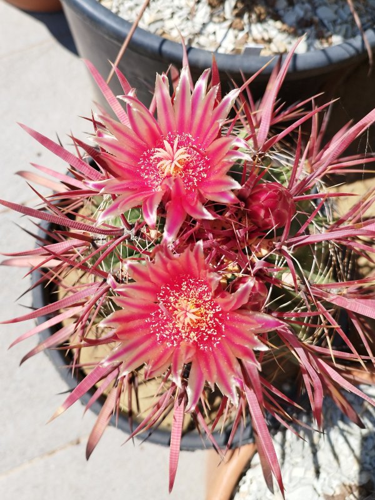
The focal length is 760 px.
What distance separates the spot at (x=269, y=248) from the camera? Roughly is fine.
285 mm

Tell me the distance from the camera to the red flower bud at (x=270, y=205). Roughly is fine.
271 mm

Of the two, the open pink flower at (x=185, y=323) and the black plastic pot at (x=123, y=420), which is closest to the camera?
The open pink flower

